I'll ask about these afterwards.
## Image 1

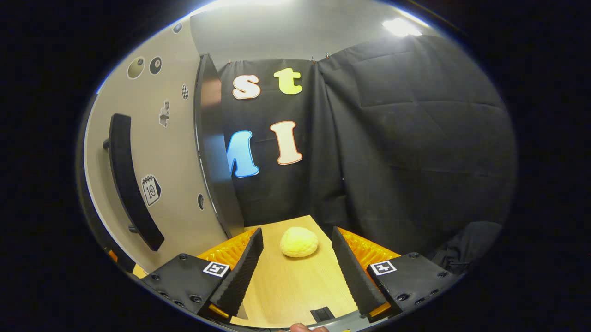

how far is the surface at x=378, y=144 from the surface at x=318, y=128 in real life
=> 409 millimeters
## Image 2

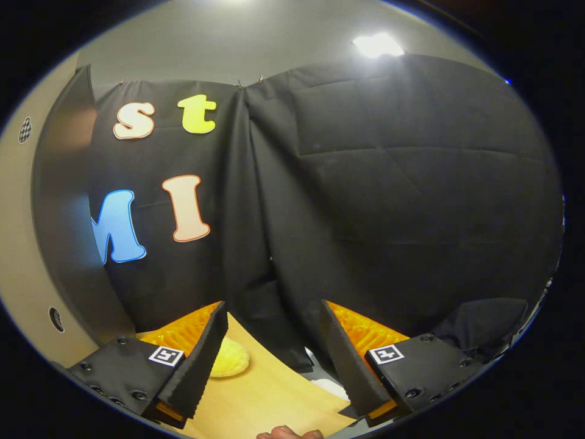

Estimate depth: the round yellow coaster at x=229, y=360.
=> 352 millimeters
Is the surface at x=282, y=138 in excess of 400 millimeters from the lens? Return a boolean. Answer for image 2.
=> true
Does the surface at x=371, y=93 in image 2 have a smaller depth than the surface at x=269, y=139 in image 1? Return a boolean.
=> true
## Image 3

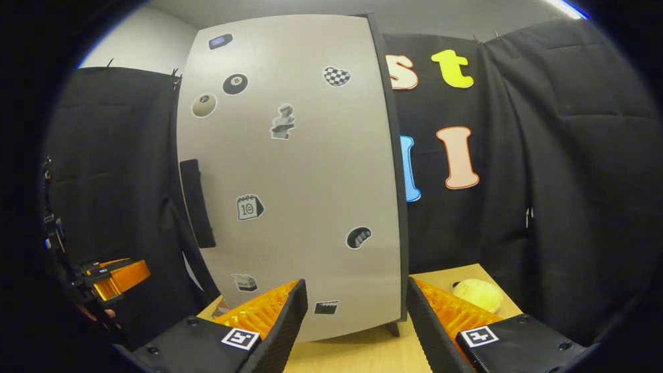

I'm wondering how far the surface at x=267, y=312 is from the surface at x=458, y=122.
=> 989 millimeters
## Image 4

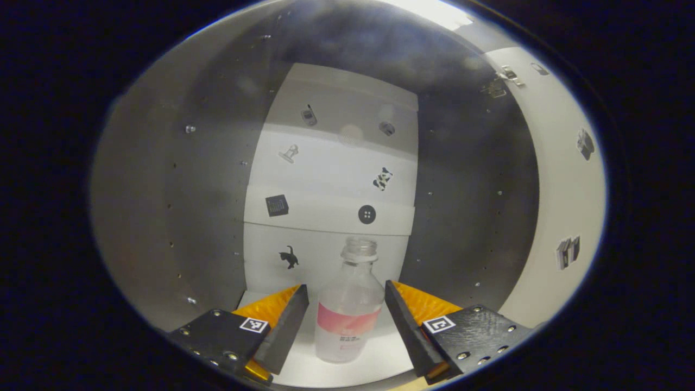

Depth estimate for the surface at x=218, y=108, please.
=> 118 millimeters
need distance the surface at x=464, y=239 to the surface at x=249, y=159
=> 404 millimeters
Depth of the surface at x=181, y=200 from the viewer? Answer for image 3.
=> 910 millimeters
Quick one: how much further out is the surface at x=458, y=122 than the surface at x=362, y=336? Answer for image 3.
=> 287 millimeters
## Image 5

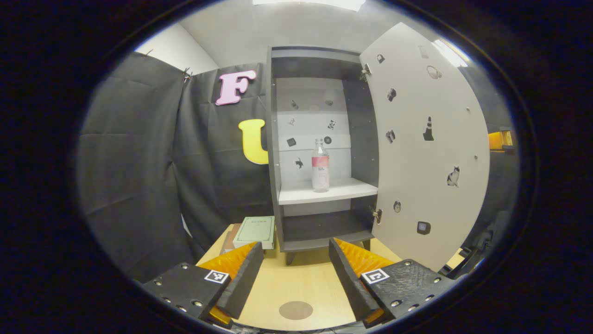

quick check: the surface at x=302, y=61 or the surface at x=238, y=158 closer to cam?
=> the surface at x=302, y=61
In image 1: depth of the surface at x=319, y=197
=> 962 millimeters
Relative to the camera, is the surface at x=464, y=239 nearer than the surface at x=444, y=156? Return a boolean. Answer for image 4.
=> true
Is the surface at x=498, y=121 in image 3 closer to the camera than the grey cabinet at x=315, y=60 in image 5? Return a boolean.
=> false
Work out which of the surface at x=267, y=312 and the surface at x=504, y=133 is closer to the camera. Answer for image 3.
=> the surface at x=267, y=312
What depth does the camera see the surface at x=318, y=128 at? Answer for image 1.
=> 916 millimeters
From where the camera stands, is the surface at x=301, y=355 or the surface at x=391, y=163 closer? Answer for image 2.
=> the surface at x=391, y=163
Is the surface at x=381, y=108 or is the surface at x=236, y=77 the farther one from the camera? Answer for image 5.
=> the surface at x=236, y=77
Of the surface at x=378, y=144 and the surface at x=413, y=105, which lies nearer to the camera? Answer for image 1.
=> the surface at x=413, y=105
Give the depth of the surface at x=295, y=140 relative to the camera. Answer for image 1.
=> 929 millimeters
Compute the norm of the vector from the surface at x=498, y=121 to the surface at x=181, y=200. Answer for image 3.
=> 1609 millimeters
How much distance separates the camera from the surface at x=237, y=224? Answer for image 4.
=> 247 millimeters
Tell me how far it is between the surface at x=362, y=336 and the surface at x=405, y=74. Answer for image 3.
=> 1165 millimeters
